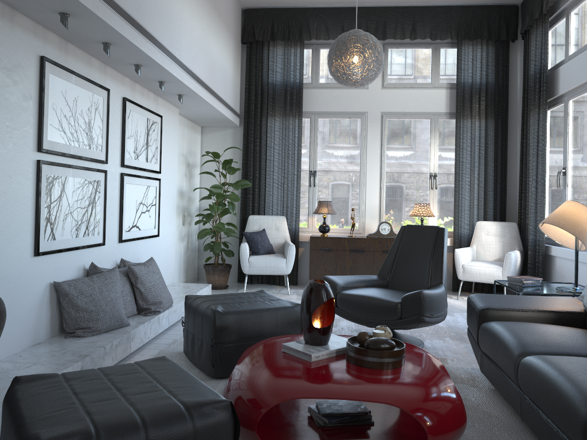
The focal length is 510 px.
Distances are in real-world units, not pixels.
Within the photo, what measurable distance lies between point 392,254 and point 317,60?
3.10 m

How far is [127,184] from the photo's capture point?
3867 millimetres

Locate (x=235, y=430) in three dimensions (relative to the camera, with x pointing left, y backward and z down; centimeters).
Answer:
(17, -151, 69)

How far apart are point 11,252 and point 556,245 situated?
472 centimetres

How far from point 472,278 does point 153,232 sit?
3198mm

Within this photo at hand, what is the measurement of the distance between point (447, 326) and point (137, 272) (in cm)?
243

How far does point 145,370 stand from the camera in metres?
1.73

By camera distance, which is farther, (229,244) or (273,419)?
(229,244)

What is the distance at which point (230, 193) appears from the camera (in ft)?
18.4

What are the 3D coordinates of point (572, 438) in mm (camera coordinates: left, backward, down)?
(-913, -1664, 783)

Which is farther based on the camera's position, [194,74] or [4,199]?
[194,74]

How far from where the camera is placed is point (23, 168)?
2.63 metres

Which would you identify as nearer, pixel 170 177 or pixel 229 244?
pixel 170 177

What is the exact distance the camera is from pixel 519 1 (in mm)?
5720

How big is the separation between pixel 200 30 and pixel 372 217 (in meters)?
2.92

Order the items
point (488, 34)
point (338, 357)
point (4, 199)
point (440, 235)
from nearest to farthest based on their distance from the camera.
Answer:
point (338, 357)
point (4, 199)
point (440, 235)
point (488, 34)

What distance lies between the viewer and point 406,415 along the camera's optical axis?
227 cm

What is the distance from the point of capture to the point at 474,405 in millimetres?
2423

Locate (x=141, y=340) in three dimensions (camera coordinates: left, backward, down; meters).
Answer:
(0.97, -3.27, 0.91)

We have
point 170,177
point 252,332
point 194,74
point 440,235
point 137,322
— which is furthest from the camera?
point 170,177

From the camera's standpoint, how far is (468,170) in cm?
583

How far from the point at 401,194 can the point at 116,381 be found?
191 inches

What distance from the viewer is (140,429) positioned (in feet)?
4.32
